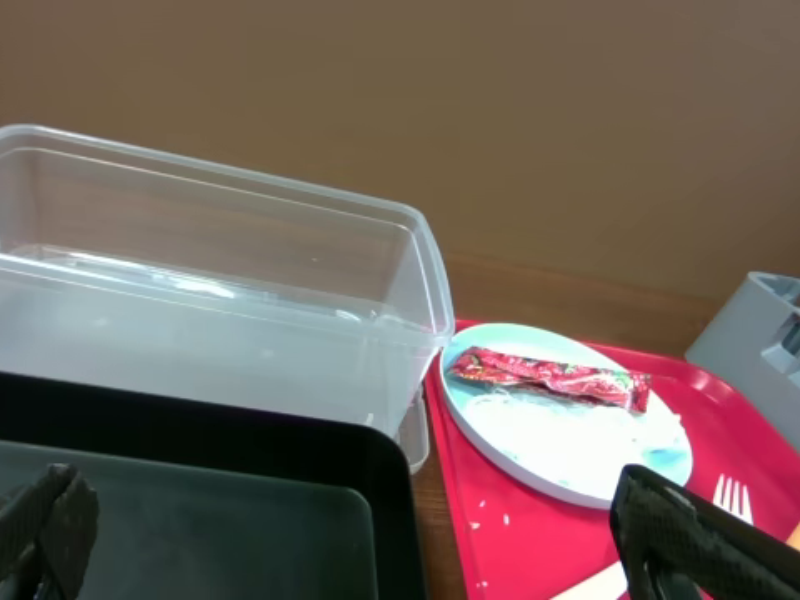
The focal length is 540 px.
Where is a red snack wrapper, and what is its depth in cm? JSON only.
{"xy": [574, 382], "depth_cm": 38.7}
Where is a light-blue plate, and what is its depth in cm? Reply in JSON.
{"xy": [537, 465], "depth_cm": 35.5}
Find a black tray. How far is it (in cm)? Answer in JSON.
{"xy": [255, 499], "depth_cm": 28.9}
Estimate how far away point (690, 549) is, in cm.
7.3
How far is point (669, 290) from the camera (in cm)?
69.4
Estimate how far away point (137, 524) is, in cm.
26.2
